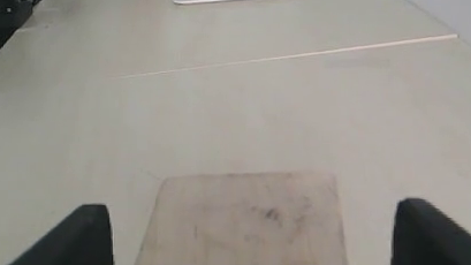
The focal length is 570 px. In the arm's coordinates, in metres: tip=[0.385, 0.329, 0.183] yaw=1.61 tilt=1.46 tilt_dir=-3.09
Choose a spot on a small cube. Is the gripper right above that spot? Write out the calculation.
Small cube: at (242, 258)
Spot straight below the gripper: (253, 244)
Offset right in the picture ≈ -0.002 m
Offset up in the picture ≈ -0.004 m
Picture right, in the arm's axes = (cos(yaw), sin(yaw)) = (cos(1.61), sin(1.61)) = (-0.039, 0.999)
Picture up, in the arm's axes = (-sin(yaw), cos(yaw)) = (-0.999, -0.039)
Move = offset right × picture right + offset up × picture up = -0.002 × (-0.039, 0.999) + (-0.004) × (-0.999, -0.039) = (0.004, -0.002) m
Goal = tip + move = (0.385, 0.329) + (0.004, -0.002) = (0.389, 0.327) m
Distance to move = √(0.004² + (-0.002)²) = 0.004 m
Lined up (within 0.02 m)? 0.004 < 0.02, so yes
